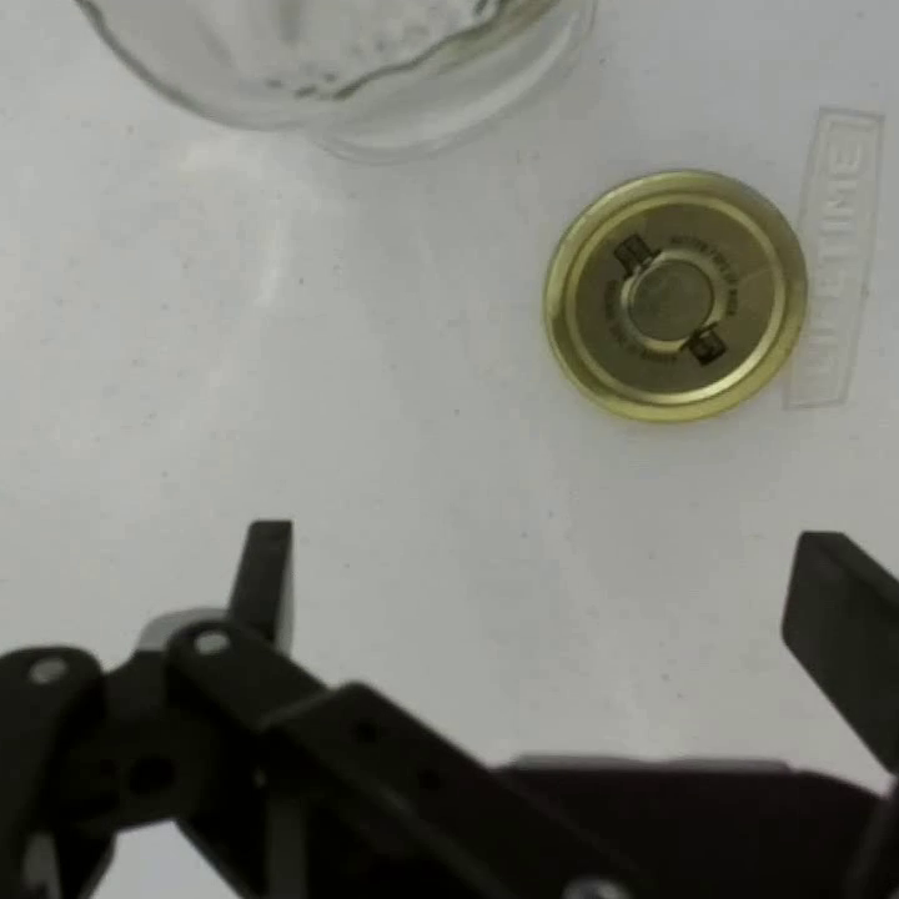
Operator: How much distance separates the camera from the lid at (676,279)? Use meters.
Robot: approximately 0.242 m
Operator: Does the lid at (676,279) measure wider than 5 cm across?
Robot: yes
